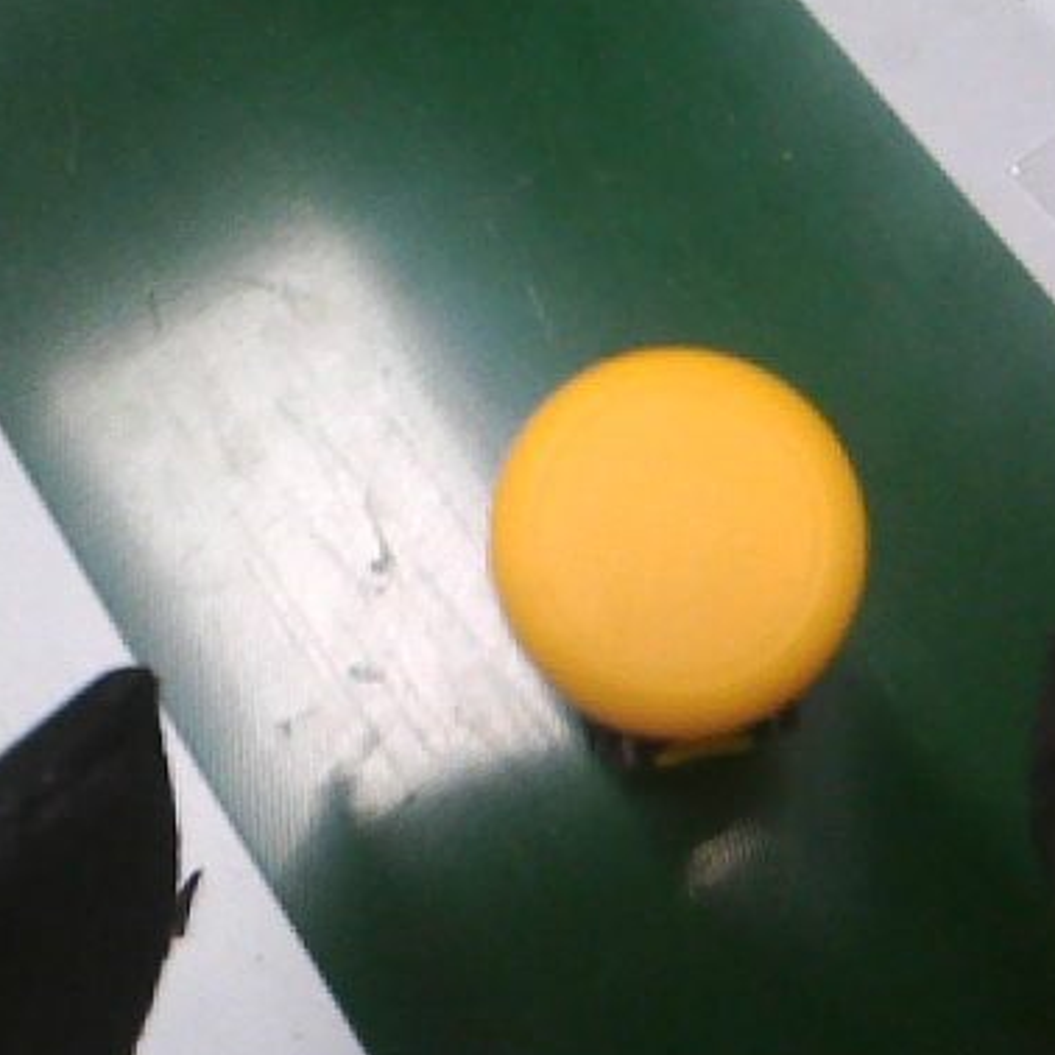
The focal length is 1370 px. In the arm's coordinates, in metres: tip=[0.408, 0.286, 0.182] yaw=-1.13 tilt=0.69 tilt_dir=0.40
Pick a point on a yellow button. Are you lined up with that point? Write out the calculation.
Yellow button: pixel (676, 554)
Where the gripper would land, going straight down: (603, 804)
Gap right in the picture ≈ 0.006 m
Gap up in the picture ≈ 0.020 m
Picture right, in the arm's axes = (cos(yaw), sin(yaw)) = (cos(-1.13), sin(-1.13)) = (0.427, -0.904)
Picture up, in the arm's axes = (-sin(yaw), cos(yaw)) = (0.904, 0.427)
Move = gap right × picture right + gap up × picture up = 0.006 × (0.427, -0.904) + 0.020 × (0.904, 0.427) = (0.021, 0.003) m
Target = tip + move = (0.408, 0.286) + (0.021, 0.003) = (0.429, 0.289) m
Length of the move = √(0.021² + 0.003²) = 0.021 m
Lined up (within 0.02 m)? 0.021 ≥ 0.02, so no
